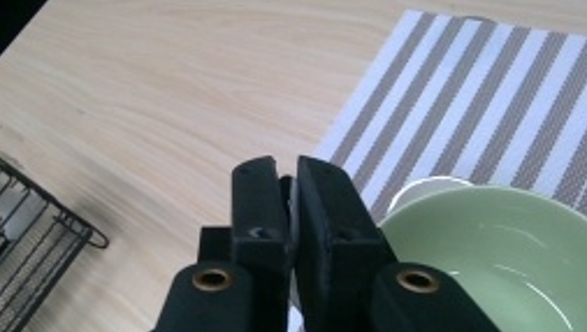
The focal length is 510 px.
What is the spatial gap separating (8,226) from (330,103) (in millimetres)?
276

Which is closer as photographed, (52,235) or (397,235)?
(397,235)

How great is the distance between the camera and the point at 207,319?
61mm

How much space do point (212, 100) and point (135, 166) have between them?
89 millimetres

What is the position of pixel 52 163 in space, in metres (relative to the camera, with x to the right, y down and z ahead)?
(-0.240, -0.002, 0.478)

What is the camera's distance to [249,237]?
0.252 ft

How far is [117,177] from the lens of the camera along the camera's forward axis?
1.431 ft

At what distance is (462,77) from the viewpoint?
14.44 inches

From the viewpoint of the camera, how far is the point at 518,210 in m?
0.247

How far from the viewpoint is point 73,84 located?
1.753 ft

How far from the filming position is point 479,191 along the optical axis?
0.250m

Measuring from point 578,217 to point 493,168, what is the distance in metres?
0.097

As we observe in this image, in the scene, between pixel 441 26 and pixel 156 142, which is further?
pixel 156 142

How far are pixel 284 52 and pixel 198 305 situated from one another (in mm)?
395

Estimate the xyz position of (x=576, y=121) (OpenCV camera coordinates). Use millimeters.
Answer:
(169, -27, 324)

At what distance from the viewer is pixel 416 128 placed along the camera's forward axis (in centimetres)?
35.9

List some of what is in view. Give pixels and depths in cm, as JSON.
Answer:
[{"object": "bowl", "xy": [544, 277], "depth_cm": 26.2}]

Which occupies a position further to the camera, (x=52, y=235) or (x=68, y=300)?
(x=52, y=235)
